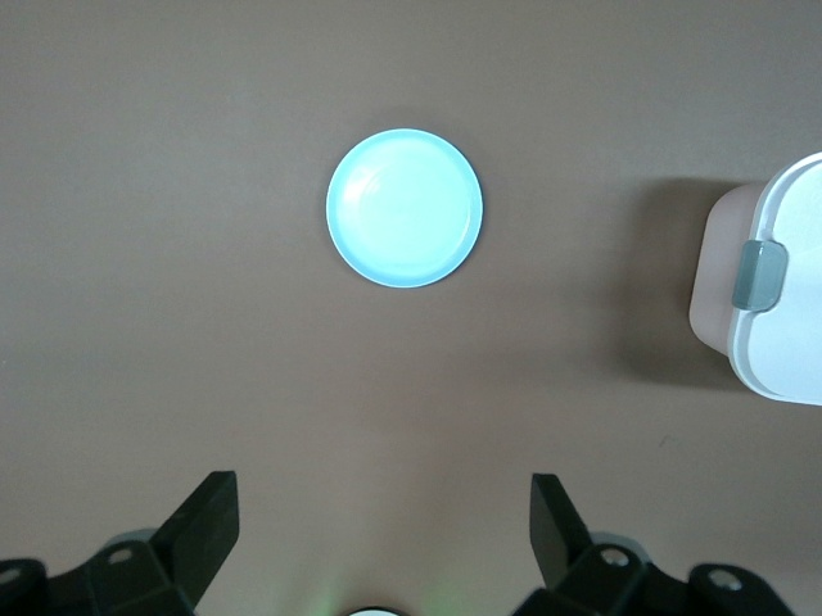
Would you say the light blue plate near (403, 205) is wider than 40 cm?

no

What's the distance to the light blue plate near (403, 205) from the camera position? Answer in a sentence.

Measured from the camera, the light blue plate near (403, 205) is 60.2 cm away.

